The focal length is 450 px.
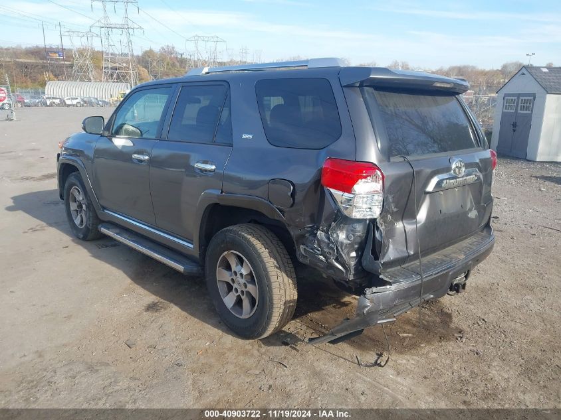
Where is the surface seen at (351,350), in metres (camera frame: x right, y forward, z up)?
(0.54, 3.41, -1.07)

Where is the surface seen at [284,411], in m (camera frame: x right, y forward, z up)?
(0.03, 2.76, -1.25)

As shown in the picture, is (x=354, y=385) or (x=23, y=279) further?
(x=23, y=279)

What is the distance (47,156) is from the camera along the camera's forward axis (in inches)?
508

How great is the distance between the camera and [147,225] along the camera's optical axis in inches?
177

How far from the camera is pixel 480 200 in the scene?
3.57 m

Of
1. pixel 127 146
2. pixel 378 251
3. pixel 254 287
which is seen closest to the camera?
pixel 378 251

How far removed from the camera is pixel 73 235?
6053 mm

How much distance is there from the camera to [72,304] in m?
4.11

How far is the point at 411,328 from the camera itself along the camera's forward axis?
373 centimetres

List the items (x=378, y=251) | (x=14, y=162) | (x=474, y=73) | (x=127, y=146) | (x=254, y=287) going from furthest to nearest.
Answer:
(x=474, y=73)
(x=14, y=162)
(x=127, y=146)
(x=254, y=287)
(x=378, y=251)

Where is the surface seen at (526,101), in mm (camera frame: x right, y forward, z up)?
(8220, 14916, 3649)

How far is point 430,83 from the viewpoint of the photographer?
3.20 metres

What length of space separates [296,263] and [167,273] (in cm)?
179

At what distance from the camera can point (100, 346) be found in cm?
344

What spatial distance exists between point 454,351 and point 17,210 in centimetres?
702

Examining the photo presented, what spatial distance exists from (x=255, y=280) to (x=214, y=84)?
1.72 m

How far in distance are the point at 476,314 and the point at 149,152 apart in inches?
131

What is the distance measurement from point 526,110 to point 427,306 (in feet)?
44.0

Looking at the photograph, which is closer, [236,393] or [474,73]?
[236,393]

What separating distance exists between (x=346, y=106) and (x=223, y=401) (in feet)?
6.72

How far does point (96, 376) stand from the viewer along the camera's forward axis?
308cm

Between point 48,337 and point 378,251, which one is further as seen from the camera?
point 48,337
